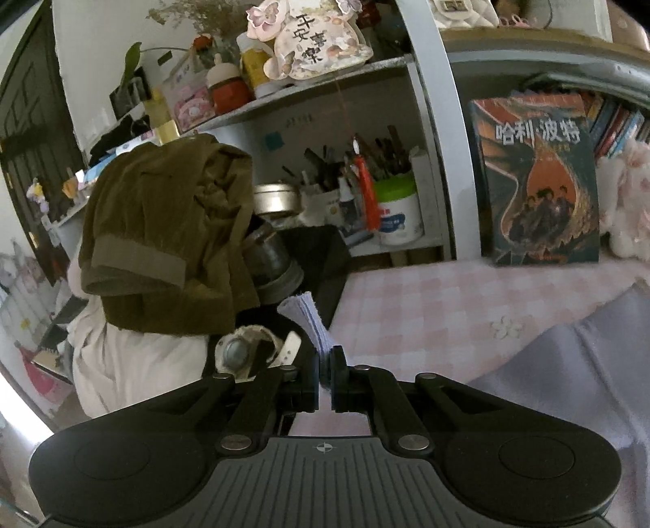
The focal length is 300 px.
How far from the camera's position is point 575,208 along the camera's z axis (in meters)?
0.30

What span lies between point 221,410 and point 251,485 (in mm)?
36

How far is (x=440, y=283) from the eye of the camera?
1.322 ft

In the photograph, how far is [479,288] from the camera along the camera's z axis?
36.5 centimetres

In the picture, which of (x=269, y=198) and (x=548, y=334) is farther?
(x=269, y=198)

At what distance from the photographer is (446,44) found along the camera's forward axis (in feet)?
1.05

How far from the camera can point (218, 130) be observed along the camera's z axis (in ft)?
1.77

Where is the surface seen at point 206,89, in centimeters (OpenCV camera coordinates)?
(-21.5, -34.3, 43.6)

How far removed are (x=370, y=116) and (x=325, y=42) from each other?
314 millimetres

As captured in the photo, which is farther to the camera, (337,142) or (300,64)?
(337,142)

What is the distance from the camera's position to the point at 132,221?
276 mm

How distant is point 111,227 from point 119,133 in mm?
613

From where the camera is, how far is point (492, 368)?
0.852 ft

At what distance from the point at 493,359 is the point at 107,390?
0.48 meters

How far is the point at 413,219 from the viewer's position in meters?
0.49

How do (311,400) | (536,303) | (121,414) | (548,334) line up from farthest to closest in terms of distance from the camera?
(536,303)
(548,334)
(311,400)
(121,414)

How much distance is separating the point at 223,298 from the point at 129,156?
240 mm

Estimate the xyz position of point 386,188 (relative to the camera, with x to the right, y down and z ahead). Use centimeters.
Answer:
(10.3, -15.7, 49.3)

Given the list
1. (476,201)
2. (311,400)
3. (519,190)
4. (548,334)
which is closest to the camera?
(311,400)

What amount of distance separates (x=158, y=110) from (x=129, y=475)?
0.93 m

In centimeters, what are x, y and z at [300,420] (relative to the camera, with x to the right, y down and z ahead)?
(-2.6, 13.9, 27.9)

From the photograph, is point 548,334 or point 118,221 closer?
point 548,334

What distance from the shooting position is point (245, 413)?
0.232ft
